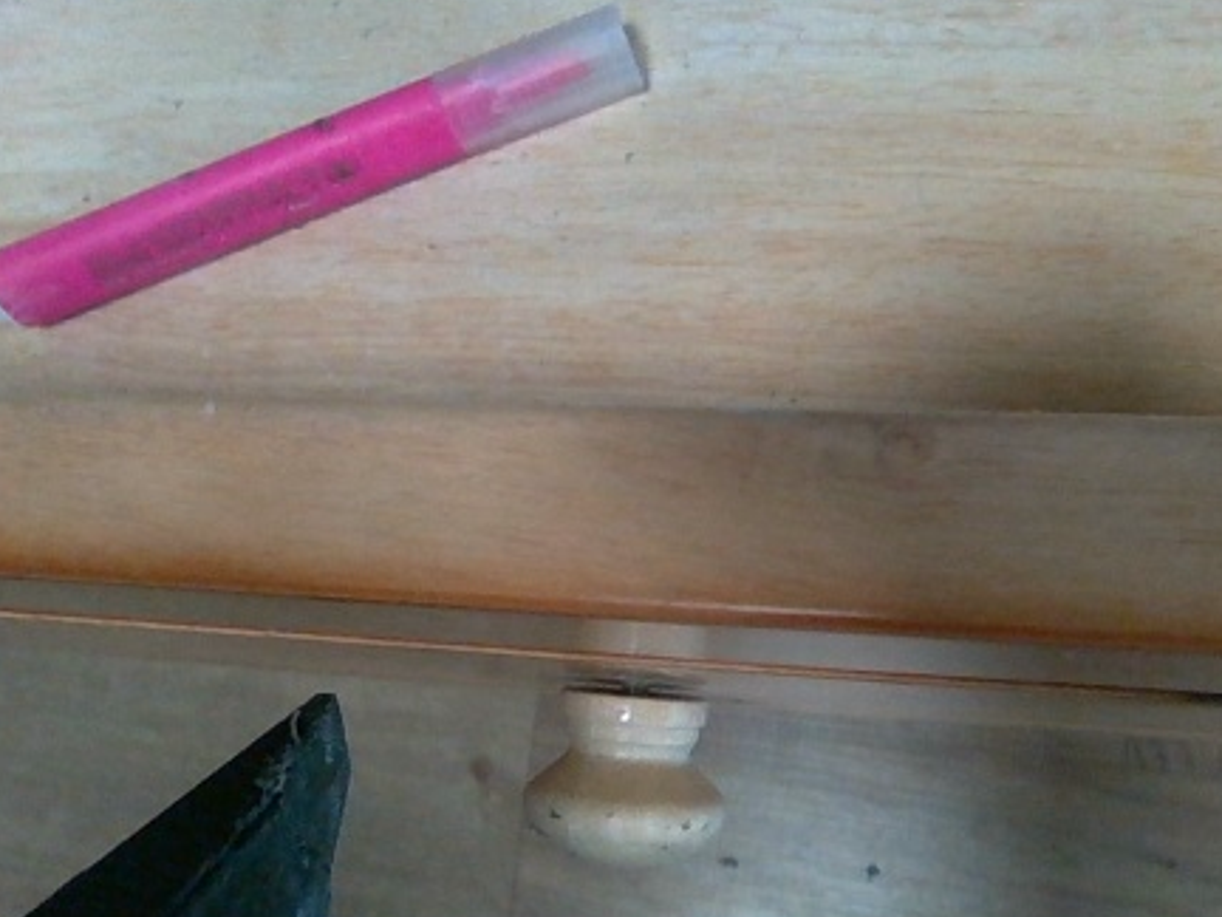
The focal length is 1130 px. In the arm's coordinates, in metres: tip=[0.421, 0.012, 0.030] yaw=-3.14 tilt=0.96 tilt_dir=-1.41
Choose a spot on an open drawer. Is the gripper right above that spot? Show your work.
Open drawer: pixel (697, 536)
Going straight down, the gripper lands at: (783, 722)
Gap right in the picture ≈ -0.002 m
Gap up in the picture ≈ 0.007 m
Picture right, in the arm's axes = (cos(yaw), sin(yaw)) = (cos(-3.14), sin(-3.14)) = (-1.000, -0.002)
Picture up, in the arm's axes = (-sin(yaw), cos(yaw)) = (0.002, -1.000)
Move = gap right × picture right + gap up × picture up = -0.002 × (-1.000, -0.002) + 0.007 × (0.002, -1.000) = (0.002, -0.007) m
Target = tip + move = (0.421, 0.012) + (0.002, -0.007) = (0.423, 0.005) m
Distance to move = √(0.002² + (-0.007)²) = 0.007 m
Lined up (within 0.02 m)? 0.007 < 0.02, so yes
